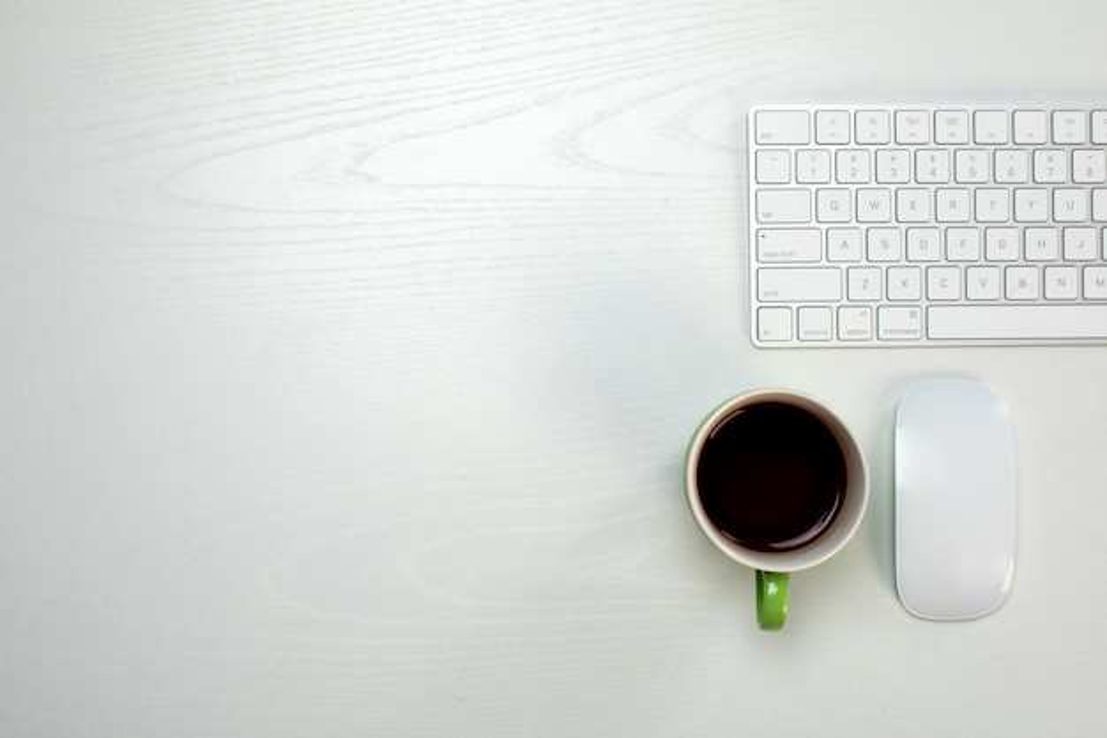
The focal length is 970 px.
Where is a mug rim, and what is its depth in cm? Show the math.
Position in the image: (835, 526)
Opposite edges: (713, 411), (842, 547)
Size in pixels = sqrt((842 - 713)**2 + (547 - 411)**2) = 187 px
True size ~ 8.3 cm
Depth = focal length * true size / size in pixels = 970 * 8.3 / 187 = 43.1 cm
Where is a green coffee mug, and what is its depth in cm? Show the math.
Position in the image: (775, 487)
Opposite edges: (766, 390), (782, 627)
Size in pixels = sqrt((782 - 766)**2 + (627 - 390)**2) = 238 px
True size ~ 11.0 cm
Depth = focal length * true size / size in pixels = 970 * 11.0 / 238 = 44.8 cm
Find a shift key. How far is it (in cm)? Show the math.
Position in the image: (800, 285)
Opposite edges: (757, 285), (840, 284)
Size in pixels = sqrt((840 - 757)**2 + (285 - 284)**2) = 83 px
True size ~ 4.0 cm
Depth = focal length * true size / size in pixels = 970 * 4.0 / 83 = 46.7 cm
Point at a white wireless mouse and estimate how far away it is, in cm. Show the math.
Position in the image: (954, 499)
Opposite edges: (954, 381), (954, 618)
Size in pixels = 618 - 381 = 237 px
True size ~ 11.2 cm
Depth = focal length * true size / size in pixels = 970 * 11.2 / 237 = 45.8 cm
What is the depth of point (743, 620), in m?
0.468
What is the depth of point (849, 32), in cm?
47.5
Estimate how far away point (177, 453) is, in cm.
47.5
